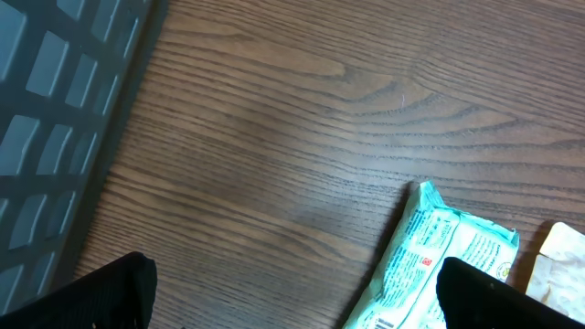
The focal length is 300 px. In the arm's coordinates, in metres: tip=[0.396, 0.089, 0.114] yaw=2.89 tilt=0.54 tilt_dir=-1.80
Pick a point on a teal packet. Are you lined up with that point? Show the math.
Teal packet: at (440, 233)
Spot straight below the gripper: (294, 226)
Gap right in the picture: about 0.090 m
Gap up in the picture: about -0.001 m
Picture right, in the arm's axes = (cos(yaw), sin(yaw)) = (cos(2.89), sin(2.89)) = (-0.969, 0.249)
Picture up, in the arm's axes = (-sin(yaw), cos(yaw)) = (-0.249, -0.969)
Move = gap right * picture right + gap up * picture up = 0.090 * (-0.969, 0.249) + (-0.001) * (-0.249, -0.969) = (-0.087, 0.023) m
Target = tip + move = (0.396, 0.089) + (-0.087, 0.023) = (0.309, 0.112) m
Length of the move = sqrt((-0.087)^2 + 0.023^2) = 0.090 m
Lined up (within 0.02 m)? 0.090 >= 0.02, so no
